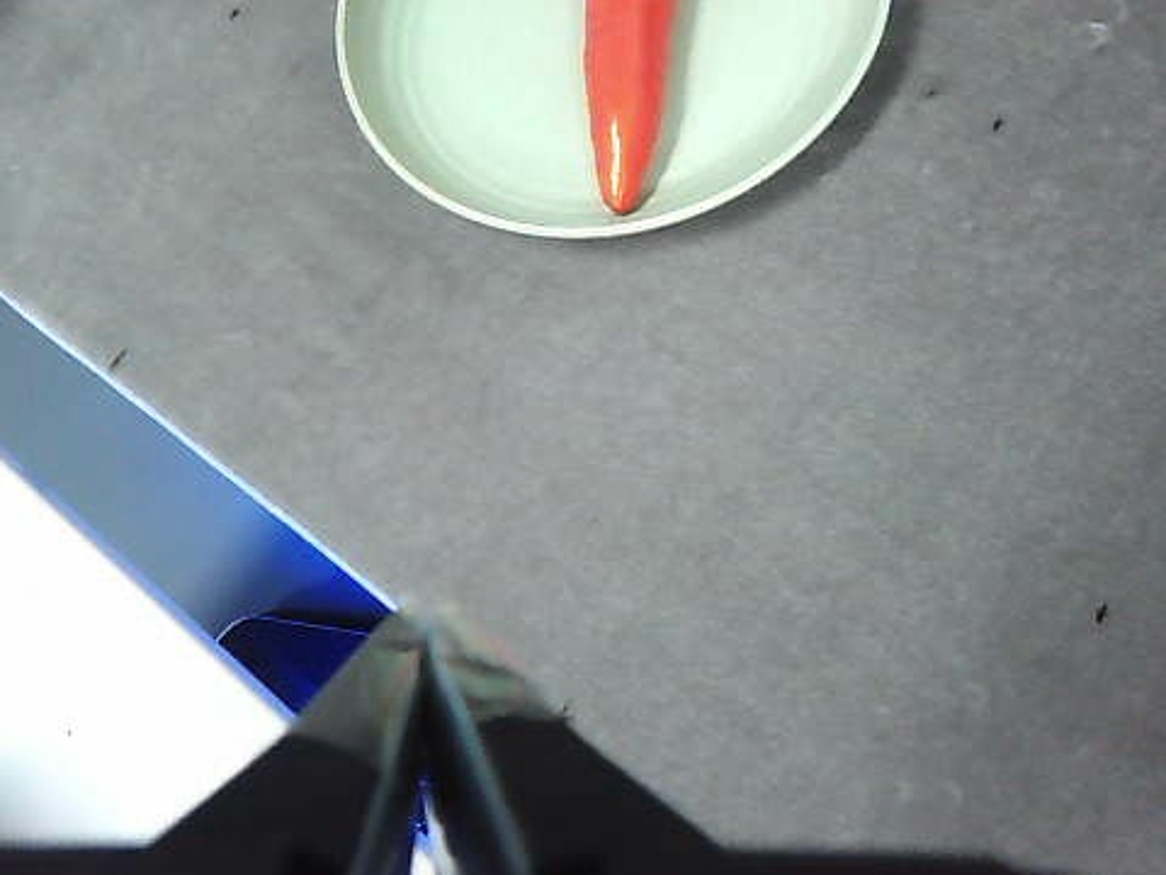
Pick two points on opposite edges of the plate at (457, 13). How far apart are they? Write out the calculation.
True span ~ 19.3 cm
Opposite edges: (336, 40), (880, 40)
Span in the image = 880 - 336 = 544 px
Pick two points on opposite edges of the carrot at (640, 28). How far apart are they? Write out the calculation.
True span ~ 3.2 cm
Opposite edges: (585, 25), (675, 30)
Span in the image = sqrt((675 - 585)**2 + (30 - 25)**2) = 90 px
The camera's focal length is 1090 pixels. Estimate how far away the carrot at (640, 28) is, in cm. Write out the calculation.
Depth = focal length * true span / span in the image = 1090 * 3.2 / 90 = 38.8 cm
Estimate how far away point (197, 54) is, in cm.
46.3
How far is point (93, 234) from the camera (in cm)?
44.8
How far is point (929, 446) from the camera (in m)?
0.347
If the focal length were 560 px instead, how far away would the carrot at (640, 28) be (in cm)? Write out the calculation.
Depth = focal length * true span / span in the image = 560 * 3.2 / 90 = 19.9 cm
